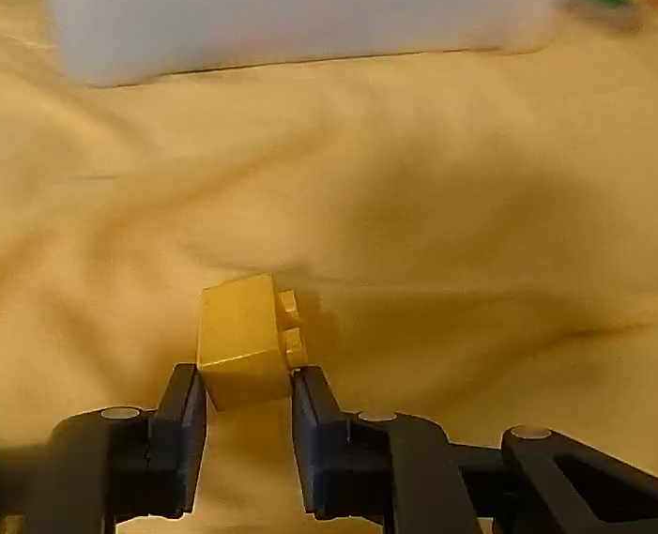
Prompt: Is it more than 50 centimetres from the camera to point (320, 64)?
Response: No

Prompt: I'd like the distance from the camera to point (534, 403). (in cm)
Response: 19 centimetres

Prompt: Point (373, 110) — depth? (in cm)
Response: 26 centimetres

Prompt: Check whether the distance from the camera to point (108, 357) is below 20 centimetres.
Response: Yes

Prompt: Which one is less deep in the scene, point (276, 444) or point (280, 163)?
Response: Point (276, 444)

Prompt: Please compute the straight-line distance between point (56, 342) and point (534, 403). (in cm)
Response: 13 centimetres

